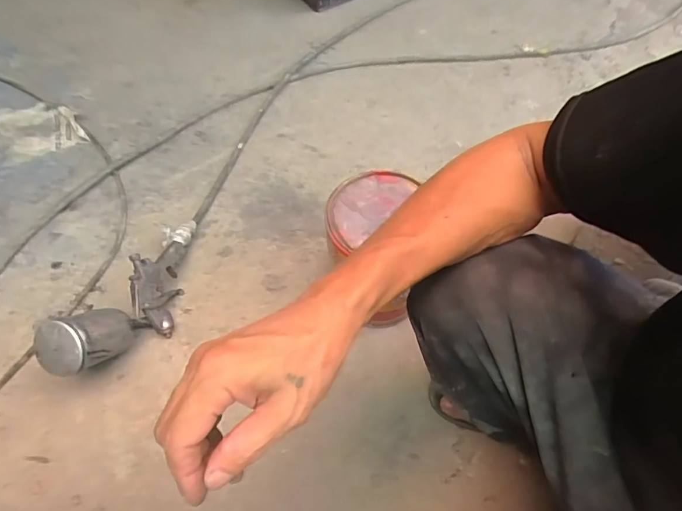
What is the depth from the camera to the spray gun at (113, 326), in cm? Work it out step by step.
Opposite edges: (35, 330), (194, 235)
Real size across the line of sight ≈ 29.3 cm
Apparent size = √((194 − 35)² + (330 − 235)²) = 185 px
Focal length ≈ 440 px
Depth = focal length × real size ÷ apparent size = 440 × 29.3 ÷ 185 = 69.7 cm
